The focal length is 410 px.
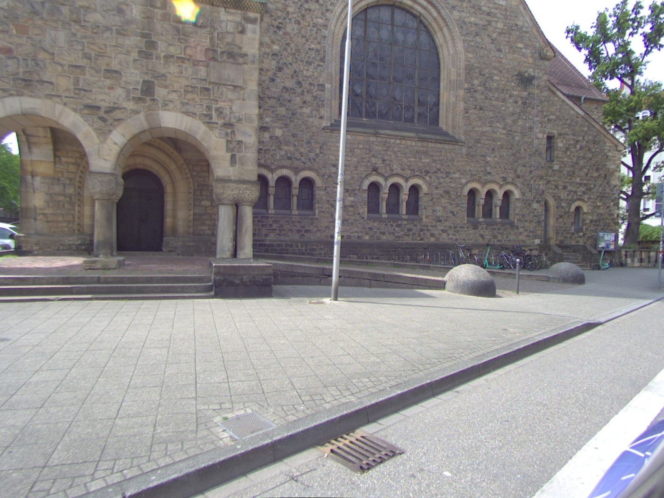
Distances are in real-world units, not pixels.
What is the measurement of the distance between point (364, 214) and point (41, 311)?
45.9 ft

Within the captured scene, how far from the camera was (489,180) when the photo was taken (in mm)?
20694

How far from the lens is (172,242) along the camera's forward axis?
14.6 meters

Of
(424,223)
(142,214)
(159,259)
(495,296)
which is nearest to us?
(495,296)

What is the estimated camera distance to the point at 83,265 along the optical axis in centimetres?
872

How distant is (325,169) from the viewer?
17.9 m

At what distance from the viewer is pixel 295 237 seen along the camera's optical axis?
57.7ft

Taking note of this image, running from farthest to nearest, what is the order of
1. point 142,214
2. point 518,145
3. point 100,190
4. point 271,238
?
point 518,145 → point 271,238 → point 142,214 → point 100,190

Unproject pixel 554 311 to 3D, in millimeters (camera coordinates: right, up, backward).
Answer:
(4476, -1215, -8611)

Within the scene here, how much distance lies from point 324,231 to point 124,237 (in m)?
8.04

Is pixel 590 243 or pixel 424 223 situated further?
pixel 590 243

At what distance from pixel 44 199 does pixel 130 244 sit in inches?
120

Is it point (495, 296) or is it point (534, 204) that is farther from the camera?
point (534, 204)

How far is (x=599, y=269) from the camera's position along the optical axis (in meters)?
20.8

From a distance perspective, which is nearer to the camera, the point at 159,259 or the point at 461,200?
the point at 159,259

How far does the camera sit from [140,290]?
26.0 feet

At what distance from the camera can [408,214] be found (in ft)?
64.0

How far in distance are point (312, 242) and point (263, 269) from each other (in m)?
9.44

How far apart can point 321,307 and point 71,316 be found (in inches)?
160

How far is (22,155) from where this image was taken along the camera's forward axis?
12.8 m

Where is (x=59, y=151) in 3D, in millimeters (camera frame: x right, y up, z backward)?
(-9086, 3126, -13167)

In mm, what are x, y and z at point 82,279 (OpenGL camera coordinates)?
(-4899, -568, -7816)

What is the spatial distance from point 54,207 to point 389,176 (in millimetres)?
13298
